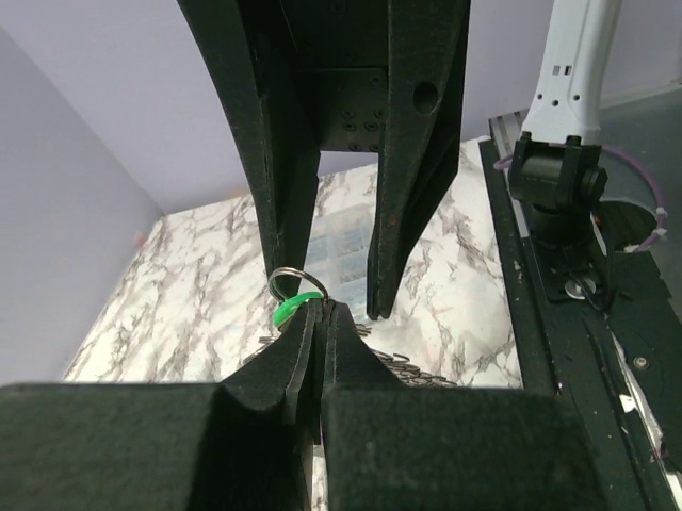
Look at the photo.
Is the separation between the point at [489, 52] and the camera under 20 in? Nope
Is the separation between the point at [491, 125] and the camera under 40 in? Yep
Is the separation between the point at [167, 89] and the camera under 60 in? Yep
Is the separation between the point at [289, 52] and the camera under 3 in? Nope
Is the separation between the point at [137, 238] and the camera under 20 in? Nope
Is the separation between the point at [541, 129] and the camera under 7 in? Nope
